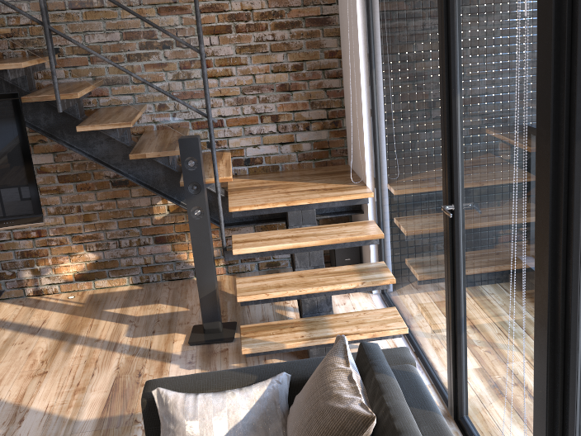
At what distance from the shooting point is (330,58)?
511 centimetres

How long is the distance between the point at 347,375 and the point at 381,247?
2.42 meters

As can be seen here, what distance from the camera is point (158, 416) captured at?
2.59 meters

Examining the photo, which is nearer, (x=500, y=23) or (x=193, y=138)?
(x=500, y=23)

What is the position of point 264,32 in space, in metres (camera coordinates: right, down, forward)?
(-0.18, -1.27, 5.02)

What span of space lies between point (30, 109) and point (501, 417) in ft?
10.9

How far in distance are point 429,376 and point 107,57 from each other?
241 centimetres

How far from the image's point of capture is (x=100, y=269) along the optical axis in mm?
5356

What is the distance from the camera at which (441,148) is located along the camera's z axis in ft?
9.92

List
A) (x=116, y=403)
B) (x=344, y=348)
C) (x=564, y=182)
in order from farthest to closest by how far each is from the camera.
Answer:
(x=116, y=403) > (x=344, y=348) > (x=564, y=182)

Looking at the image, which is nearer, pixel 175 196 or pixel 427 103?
pixel 427 103

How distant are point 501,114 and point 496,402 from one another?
1.12 m

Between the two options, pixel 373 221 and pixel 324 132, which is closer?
pixel 373 221

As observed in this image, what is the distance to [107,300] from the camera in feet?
16.9

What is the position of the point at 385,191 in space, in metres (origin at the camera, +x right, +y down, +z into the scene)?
(0.58, -0.16, 4.39)

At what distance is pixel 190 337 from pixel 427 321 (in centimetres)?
148

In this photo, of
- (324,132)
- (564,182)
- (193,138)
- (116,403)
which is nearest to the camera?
(564,182)

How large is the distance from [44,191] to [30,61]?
119 centimetres

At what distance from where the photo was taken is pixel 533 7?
207 centimetres

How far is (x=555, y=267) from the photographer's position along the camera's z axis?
6.60 feet

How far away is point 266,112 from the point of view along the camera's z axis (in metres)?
5.17

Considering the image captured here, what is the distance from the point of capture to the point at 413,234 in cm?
377

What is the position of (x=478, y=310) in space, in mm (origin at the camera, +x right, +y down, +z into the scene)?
(747, 367, 2872)
